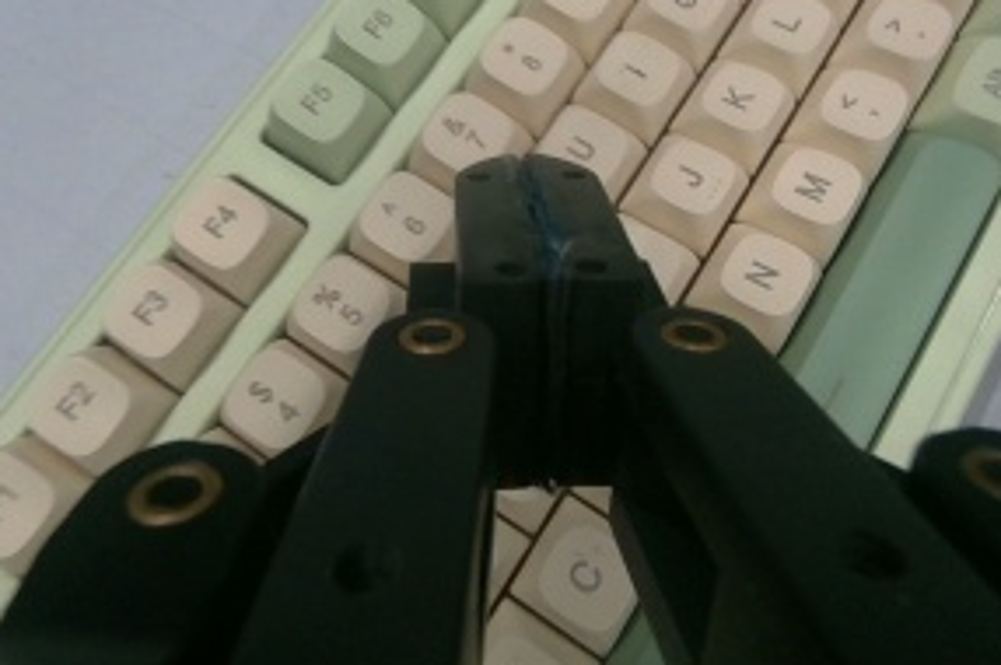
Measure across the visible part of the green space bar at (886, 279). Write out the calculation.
Physical size ~ 1.8 cm
Edge pixels: (841, 256), (940, 307)
Size in pixels = sqrt((940 - 841)**2 + (307 - 256)**2) = 111 px
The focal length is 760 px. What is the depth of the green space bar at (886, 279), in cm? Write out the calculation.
Depth = focal length * physical size / size in pixels = 760 * 1.8 / 111 = 12.3 cm
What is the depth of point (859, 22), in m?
0.143
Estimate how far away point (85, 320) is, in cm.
13.3
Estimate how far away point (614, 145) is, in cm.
13.7
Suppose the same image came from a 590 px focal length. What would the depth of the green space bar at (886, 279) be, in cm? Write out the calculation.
Depth = focal length * physical size / size in pixels = 590 * 1.8 / 111 = 9.6 cm
